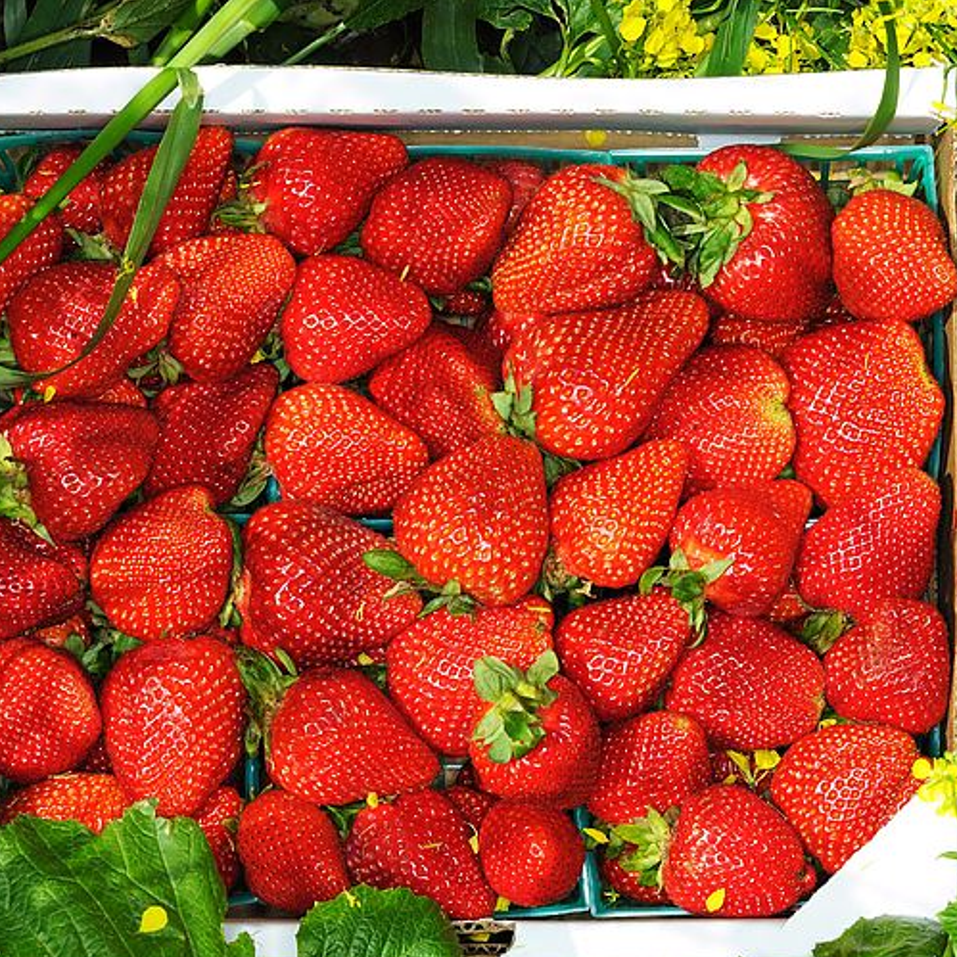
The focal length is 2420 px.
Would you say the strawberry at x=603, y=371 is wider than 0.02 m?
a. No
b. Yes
b.
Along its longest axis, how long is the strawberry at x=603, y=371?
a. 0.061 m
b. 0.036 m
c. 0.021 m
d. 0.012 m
a.
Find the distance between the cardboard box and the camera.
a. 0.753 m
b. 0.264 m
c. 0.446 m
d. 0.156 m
a.
